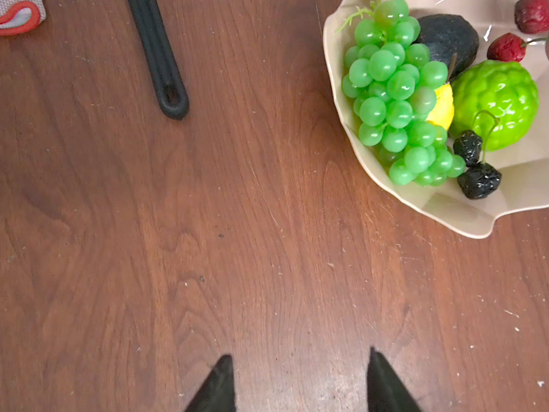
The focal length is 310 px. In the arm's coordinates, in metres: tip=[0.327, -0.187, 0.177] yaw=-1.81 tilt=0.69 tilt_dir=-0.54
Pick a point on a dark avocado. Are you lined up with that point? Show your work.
Dark avocado: pixel (450, 36)
Spot straight below the gripper: (252, 295)
Error right in the picture ~ 0.158 m
Error up in the picture ~ 0.204 m
Picture right, in the arm's axes = (cos(yaw), sin(yaw)) = (cos(-1.81), sin(-1.81)) = (-0.237, -0.972)
Picture up, in the arm's axes = (-sin(yaw), cos(yaw)) = (0.972, -0.237)
Move = error right * picture right + error up * picture up = 0.158 * (-0.237, -0.972) + 0.204 * (0.972, -0.237) = (0.161, -0.202) m
New position = tip + move = (0.327, -0.187) + (0.161, -0.202) = (0.488, -0.389) m
Length of the move = sqrt(0.161**2 + (-0.202)**2) = 0.258 m
Lined up (within 0.02 m)? 0.258 >= 0.02, so no
